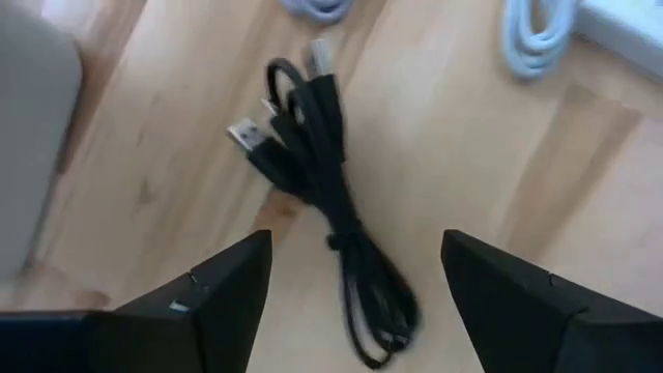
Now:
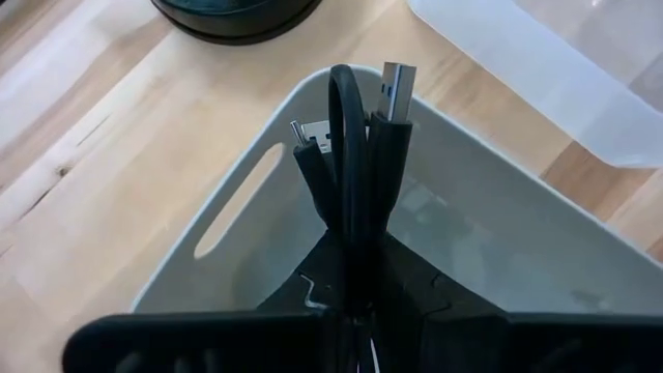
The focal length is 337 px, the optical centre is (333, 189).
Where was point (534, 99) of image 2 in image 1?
out of view
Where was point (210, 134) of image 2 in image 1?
out of view
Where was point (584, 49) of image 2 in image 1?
out of view
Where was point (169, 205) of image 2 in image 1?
out of view
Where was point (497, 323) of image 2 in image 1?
on the gripper
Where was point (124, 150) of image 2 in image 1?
out of view
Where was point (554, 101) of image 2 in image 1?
out of view
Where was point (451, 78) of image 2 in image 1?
out of view
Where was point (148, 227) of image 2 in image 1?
out of view
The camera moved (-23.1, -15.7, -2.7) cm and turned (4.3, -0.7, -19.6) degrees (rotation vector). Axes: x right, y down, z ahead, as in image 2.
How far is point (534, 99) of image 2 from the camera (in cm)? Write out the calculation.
Same point in image 1: out of view, so can't triangulate
Depth by eye ≈ 19.6 cm
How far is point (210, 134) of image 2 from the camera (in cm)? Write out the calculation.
Same point in image 1: out of view, so can't triangulate
Depth by eye ≈ 19.9 cm
